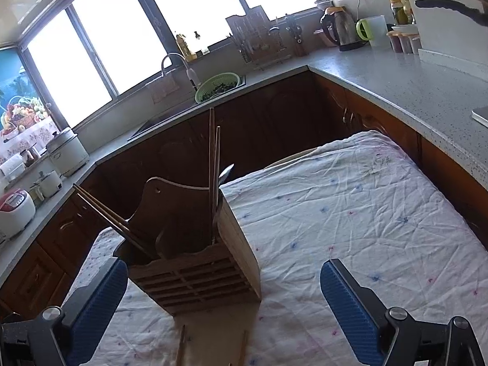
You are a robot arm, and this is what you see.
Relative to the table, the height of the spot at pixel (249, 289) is 1.1 in.
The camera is 11.0 in above the table.
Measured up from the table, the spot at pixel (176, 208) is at 5.4 in.
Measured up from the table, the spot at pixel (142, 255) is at 4.1 in.
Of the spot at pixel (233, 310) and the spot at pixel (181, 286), the spot at pixel (181, 286) is higher.
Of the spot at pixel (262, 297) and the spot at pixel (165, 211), the spot at pixel (262, 297) is lower.
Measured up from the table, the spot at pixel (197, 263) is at 3.8 in.
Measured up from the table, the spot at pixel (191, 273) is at 3.3 in.
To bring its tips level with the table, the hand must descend 7.5 in.
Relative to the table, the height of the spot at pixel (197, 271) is 3.3 in.
